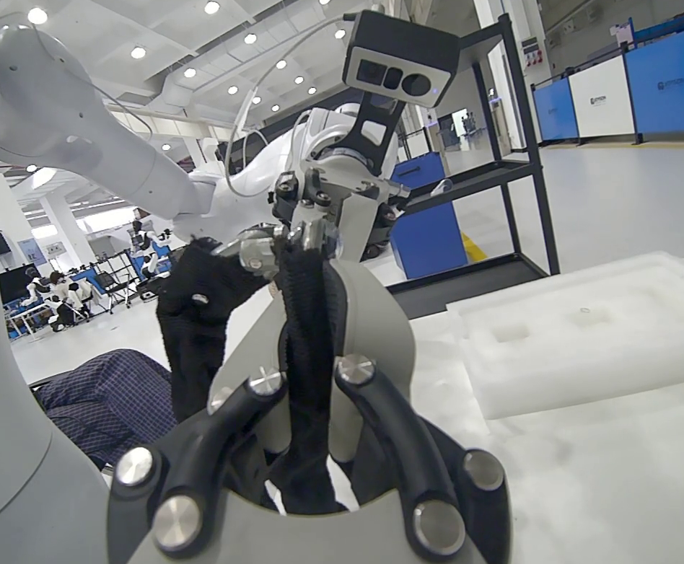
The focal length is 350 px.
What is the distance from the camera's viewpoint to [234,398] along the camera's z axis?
81 mm

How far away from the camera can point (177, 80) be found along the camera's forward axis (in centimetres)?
620.7

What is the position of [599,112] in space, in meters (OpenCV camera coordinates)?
(2.994, -1.982, 4.060)

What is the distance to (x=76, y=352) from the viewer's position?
11.205ft

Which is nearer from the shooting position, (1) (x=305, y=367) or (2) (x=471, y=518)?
(2) (x=471, y=518)

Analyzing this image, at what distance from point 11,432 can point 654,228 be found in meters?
2.789

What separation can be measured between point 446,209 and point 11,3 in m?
5.384

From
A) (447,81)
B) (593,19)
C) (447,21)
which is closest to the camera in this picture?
(447,81)

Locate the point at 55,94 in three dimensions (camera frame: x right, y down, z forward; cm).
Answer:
(-28.7, -18.8, 31.7)

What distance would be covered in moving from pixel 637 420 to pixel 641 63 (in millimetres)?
4527

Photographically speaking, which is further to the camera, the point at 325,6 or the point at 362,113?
the point at 325,6

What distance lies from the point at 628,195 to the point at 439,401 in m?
3.128

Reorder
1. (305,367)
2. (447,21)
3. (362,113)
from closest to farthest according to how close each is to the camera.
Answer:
(305,367) < (362,113) < (447,21)

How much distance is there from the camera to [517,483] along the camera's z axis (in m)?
0.296

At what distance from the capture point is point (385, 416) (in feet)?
0.250

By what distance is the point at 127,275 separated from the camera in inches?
199.96

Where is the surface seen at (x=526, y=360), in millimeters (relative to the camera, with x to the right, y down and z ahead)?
(197, 86, 380)

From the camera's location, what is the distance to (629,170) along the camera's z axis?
3.173 metres

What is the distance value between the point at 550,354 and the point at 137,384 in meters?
0.935

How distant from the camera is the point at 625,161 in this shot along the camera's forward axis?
3.404 m

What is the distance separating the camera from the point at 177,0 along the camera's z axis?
457.0 cm

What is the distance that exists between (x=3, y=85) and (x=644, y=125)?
4833 mm

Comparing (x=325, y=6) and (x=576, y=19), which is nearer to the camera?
(x=576, y=19)
